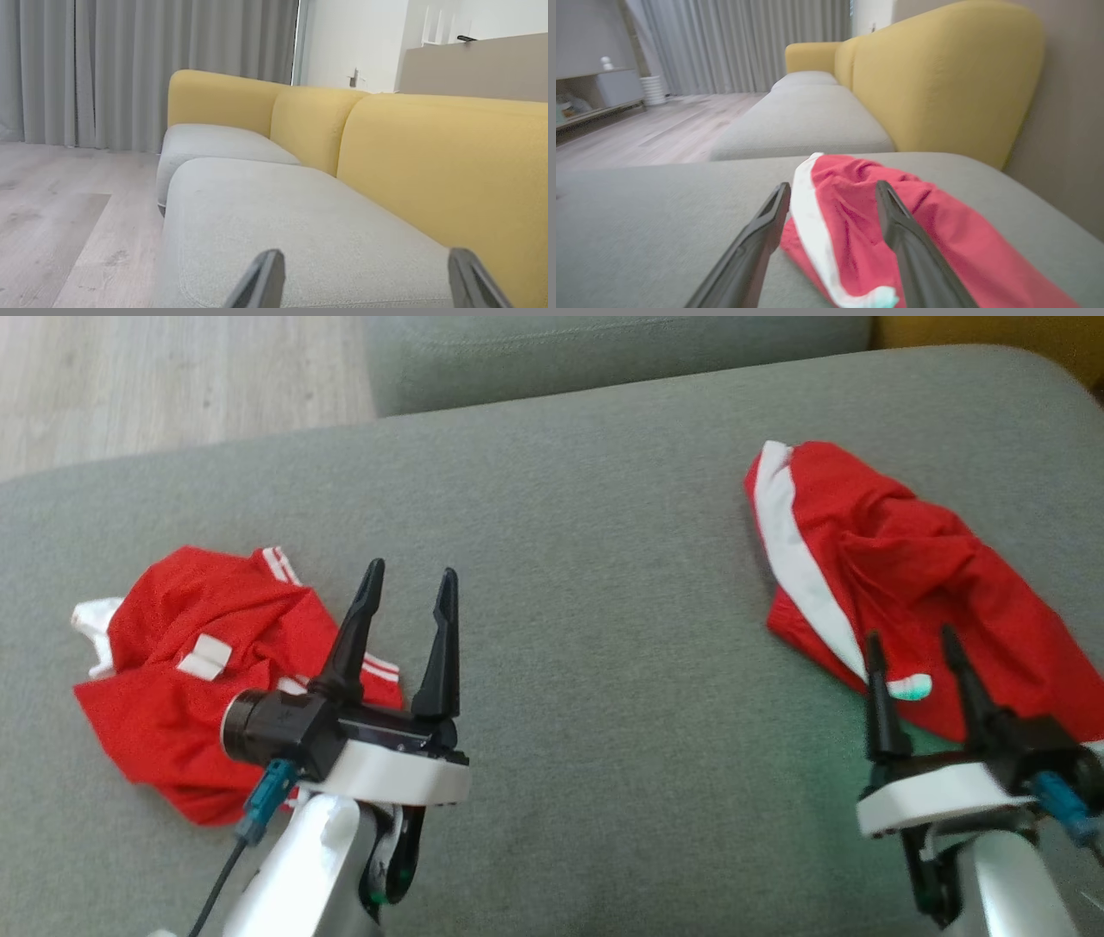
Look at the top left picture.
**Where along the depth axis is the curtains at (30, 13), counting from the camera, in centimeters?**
323.5

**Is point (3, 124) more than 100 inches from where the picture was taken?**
yes

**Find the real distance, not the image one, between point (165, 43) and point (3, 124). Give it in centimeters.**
120.5

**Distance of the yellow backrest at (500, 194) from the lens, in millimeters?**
757

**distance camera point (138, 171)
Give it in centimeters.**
275.5

